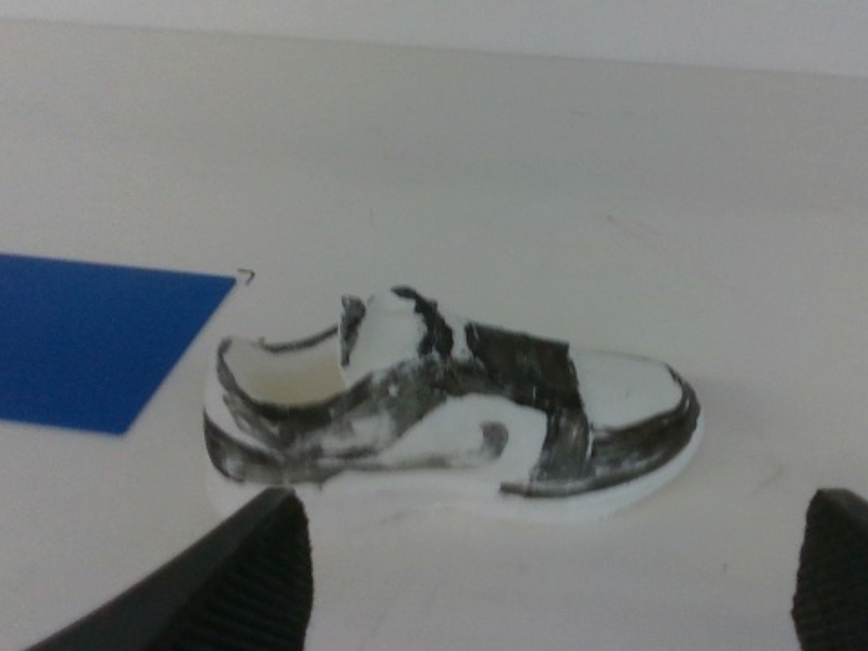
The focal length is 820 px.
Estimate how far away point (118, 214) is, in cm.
42.1
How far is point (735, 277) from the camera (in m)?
0.385
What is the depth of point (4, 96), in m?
0.530
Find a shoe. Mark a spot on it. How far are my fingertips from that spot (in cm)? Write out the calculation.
Where the fingertips would meet: pixel (561, 541), depth ≈ 11.9 cm
Shoe: pixel (429, 396), depth ≈ 26.8 cm
Ahead = object depth − fingertip depth = 26.8 − 11.9 = 14.9 cm
Right of the fingertips ≈ -3.5 cm
Down from the fingertips ≈ -0.8 cm
Distance = √(ahead² + right² + down²) = √(14.9² + (-3.5)² + (-0.8)²) = 15.3 cm
